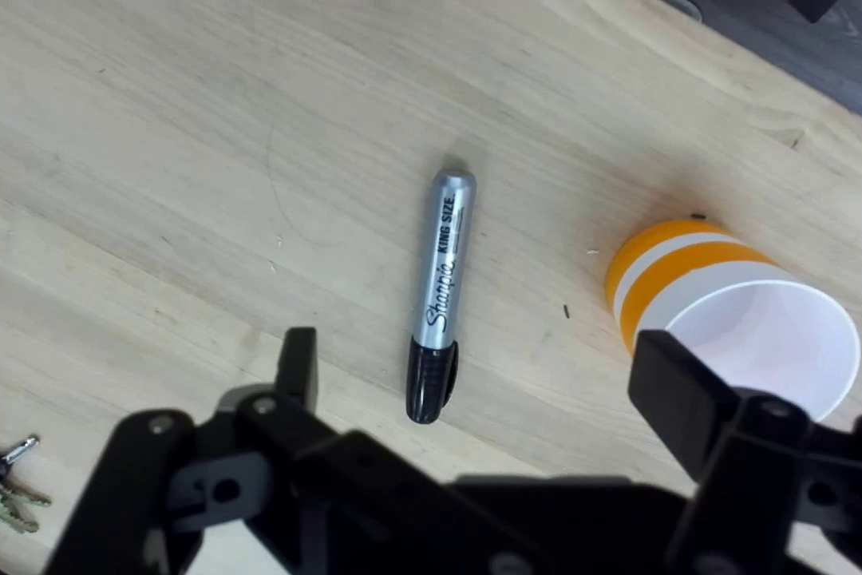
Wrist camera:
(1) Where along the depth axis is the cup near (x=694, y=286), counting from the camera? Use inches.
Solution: 8.6
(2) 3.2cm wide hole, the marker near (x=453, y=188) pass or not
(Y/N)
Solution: Y
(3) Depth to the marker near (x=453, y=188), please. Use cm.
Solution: 27.0
